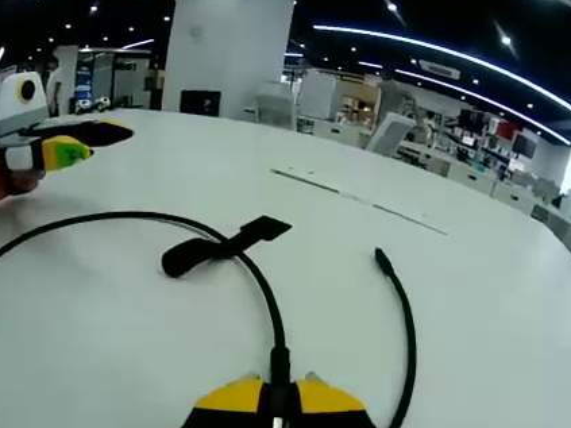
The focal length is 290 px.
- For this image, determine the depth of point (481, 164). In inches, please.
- Point (481, 164) sits about 78.4in away.
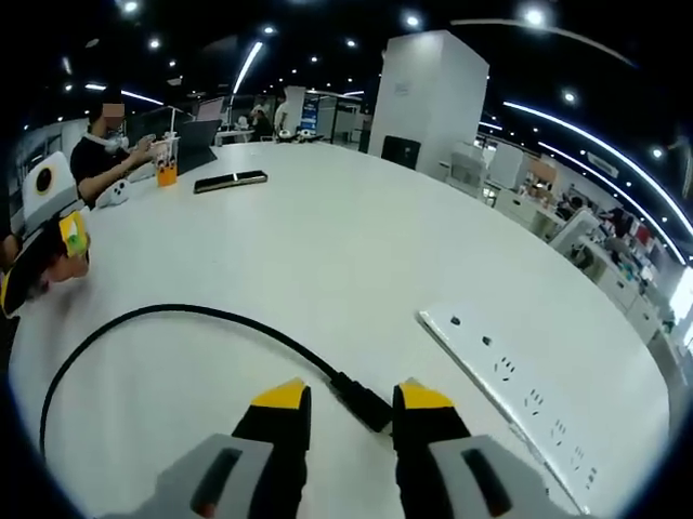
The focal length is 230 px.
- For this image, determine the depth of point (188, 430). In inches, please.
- Point (188, 430) sits about 3.2in away.
